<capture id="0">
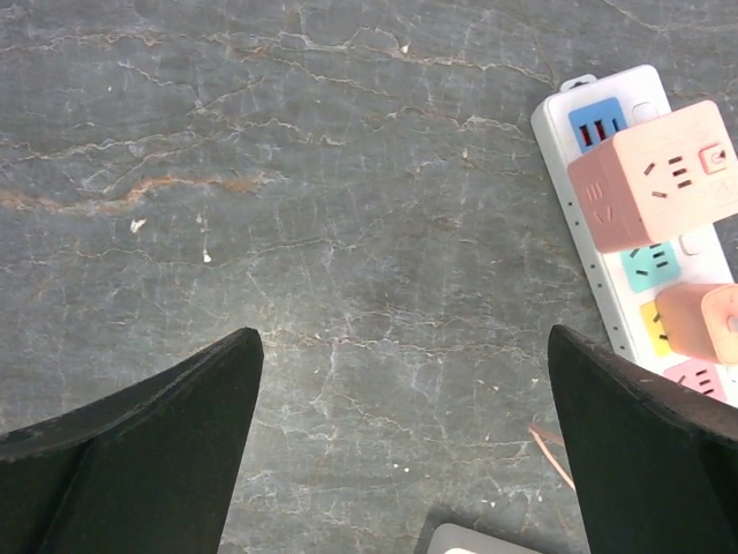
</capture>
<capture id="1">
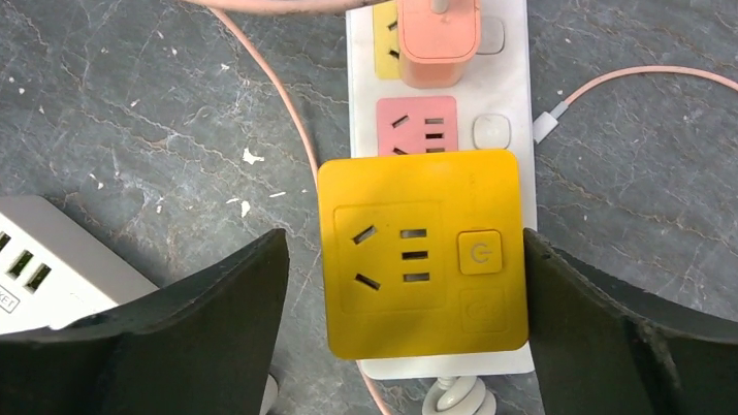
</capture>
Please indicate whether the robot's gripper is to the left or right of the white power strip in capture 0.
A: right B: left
B
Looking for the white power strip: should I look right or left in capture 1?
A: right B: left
B
